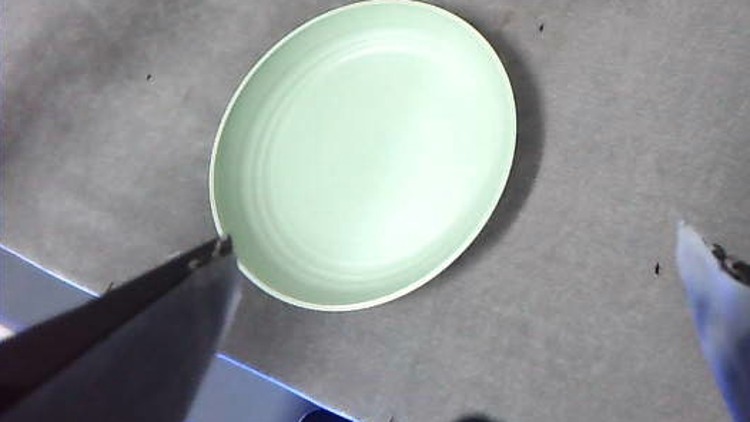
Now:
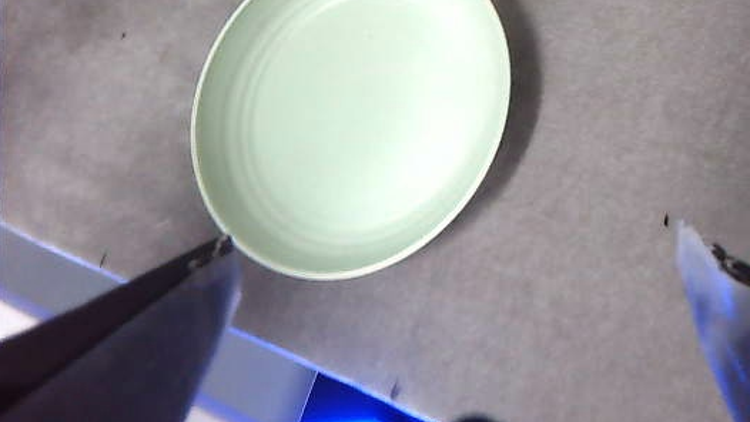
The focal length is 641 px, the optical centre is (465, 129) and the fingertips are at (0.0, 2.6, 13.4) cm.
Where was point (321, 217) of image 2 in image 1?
[328, 253]
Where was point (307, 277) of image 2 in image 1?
[311, 308]
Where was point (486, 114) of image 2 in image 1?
[491, 163]
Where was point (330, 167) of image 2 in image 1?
[339, 206]
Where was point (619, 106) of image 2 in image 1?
[615, 161]
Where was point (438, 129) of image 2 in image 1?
[445, 175]
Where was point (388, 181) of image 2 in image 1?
[394, 222]
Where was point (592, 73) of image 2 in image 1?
[591, 130]
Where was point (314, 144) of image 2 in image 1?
[326, 184]
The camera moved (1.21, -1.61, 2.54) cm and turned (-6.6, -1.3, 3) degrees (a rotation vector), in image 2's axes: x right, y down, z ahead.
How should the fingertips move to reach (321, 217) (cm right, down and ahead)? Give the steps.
Same point in image 1: (328, 253)
Lens distortion: small
Without the rotation = (328, 253) rotated by (6.6, 1.3, -3) degrees = (350, 184)
Shift in y = 184 − 217 = -33 px
Pixels from centre = 184 − 129 = 55 px
Depth = (focal length × move down − pixels from centre × move ahead) ÷ shift = (641 × (-1.61) − 55 × 2.54) ÷ (-33) = (-1032.01 − 139.7) ÷ (-33) = -1171.71 ÷ (-33) = 35.5 cm
Right of the camera = (x − centre x) × depth ÷ focal length = (321 − 465) × 35.5 ÷ 641 = -8.0 cm
Down from the camera = (y − centre y) × depth ÷ focal length = (217 − 129) × 35.5 ÷ 641 = 4.9 cm
Offset = (right, down, depth) − fingertips = (-8.0, 4.9, 35.5) − (0.0, 2.6, 13.4) = (-8.0, 2.3, 22.1) cm
Between the fingers? no
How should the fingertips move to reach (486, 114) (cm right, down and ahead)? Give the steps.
Same point in image 1: (491, 163)
Lens distortion: small
Without the rotation = (491, 163) rotated by (6.6, 1.3, -3) degrees = (505, 87)
Shift in y = 87 − 114 = -27 px
Pixels from centre = 87 − 129 = -42 px
Depth = (focal length × move down − pixels from centre × move ahead) ÷ shift = (641 × (-1.61) − (-42) × 2.54) ÷ (-27) = (-1032.01 − (-106.68)) ÷ (-27) = -925.33 ÷ (-27) = 34.3 cm
Right of the camera = (x − centre x) × depth ÷ focal length = (486 − 465) × 34.3 ÷ 641 = 1.1 cm
Down from the camera = (y − centre y) × depth ÷ focal length = (114 − 129) × 34.3 ÷ 641 = -0.8 cm
Offset = (right, down, depth) − fingertips = (1.1, -0.8, 34.3) − (0.0, 2.6, 13.4) = (1.1, -3.4, 20.9) cm
Between the fingers? no
